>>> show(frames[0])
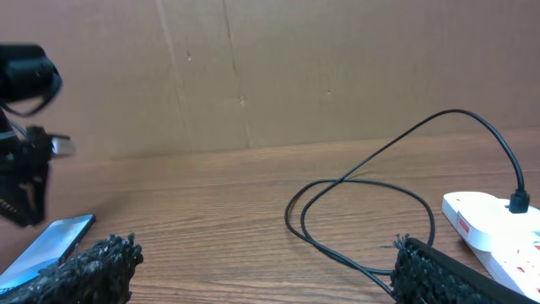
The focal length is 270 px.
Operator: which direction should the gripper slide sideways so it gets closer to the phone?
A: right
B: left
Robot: B
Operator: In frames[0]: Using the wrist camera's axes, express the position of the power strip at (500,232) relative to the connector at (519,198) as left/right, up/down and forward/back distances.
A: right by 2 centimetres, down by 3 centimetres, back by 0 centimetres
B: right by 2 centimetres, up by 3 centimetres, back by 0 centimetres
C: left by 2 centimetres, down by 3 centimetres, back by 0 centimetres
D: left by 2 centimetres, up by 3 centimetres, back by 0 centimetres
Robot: C
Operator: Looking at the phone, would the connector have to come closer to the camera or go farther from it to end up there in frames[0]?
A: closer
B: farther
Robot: B
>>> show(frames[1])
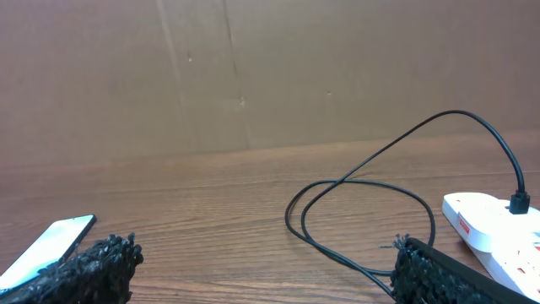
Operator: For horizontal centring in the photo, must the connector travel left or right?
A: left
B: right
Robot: A
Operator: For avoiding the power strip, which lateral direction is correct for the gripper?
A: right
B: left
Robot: B
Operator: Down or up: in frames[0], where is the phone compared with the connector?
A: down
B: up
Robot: A
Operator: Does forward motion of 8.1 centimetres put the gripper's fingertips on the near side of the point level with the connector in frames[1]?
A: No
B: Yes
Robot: B
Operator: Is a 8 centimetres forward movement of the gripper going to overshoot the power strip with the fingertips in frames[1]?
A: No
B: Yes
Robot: A
